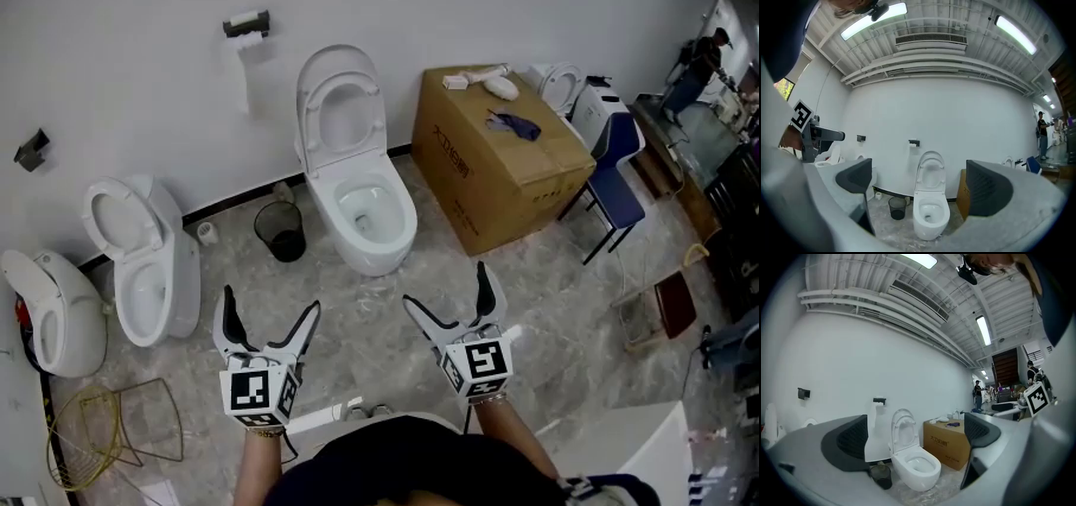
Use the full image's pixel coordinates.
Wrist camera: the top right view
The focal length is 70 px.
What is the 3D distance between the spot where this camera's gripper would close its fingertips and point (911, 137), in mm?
1148

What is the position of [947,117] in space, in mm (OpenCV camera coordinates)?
(518, -133, 1244)

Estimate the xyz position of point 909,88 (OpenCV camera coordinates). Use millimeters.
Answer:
(-172, -750, 1472)

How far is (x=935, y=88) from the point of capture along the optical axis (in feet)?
4.60

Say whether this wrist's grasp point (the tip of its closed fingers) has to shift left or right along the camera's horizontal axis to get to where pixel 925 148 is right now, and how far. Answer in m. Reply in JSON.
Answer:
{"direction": "right", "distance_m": 0.129}

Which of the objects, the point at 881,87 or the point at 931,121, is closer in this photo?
the point at 931,121

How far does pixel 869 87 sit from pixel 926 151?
2.05 metres

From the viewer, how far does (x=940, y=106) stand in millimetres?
1301

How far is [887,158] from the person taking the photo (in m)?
1.20

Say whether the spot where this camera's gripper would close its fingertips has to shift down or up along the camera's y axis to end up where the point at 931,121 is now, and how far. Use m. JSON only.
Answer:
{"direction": "up", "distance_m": 0.099}

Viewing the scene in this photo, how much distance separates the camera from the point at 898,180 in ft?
3.57

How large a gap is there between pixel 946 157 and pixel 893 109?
1292 mm

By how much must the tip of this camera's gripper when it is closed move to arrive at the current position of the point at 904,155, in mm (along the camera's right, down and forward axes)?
(-204, 462, 1075)

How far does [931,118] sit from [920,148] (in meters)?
0.54

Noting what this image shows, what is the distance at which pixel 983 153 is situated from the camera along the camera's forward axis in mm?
1003

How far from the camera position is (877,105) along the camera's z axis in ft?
4.85

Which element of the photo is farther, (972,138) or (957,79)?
(957,79)

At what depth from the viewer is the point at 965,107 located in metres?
1.24

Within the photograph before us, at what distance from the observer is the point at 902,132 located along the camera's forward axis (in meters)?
1.28

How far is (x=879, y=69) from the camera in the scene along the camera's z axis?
4.249 feet

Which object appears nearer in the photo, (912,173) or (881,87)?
(912,173)

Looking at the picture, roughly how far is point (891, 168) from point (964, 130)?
55.94 inches

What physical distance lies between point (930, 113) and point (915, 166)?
0.94 meters

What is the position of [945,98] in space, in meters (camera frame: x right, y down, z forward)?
(0.539, -0.503, 1.329)

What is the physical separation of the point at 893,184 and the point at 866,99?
195.3 cm
